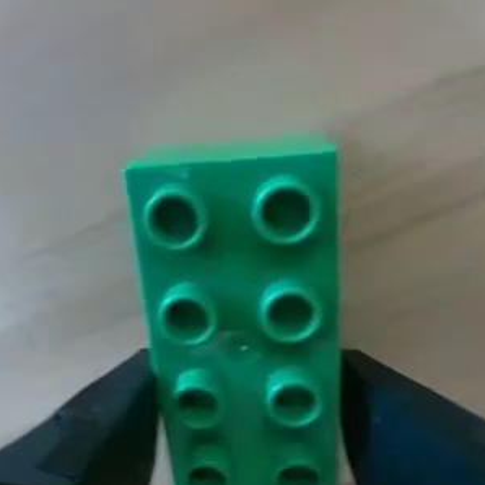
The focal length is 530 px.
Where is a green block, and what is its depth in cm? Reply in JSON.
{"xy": [231, 204], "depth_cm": 7.6}
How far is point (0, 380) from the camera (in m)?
0.12
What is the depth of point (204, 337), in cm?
8.2
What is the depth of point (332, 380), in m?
0.09
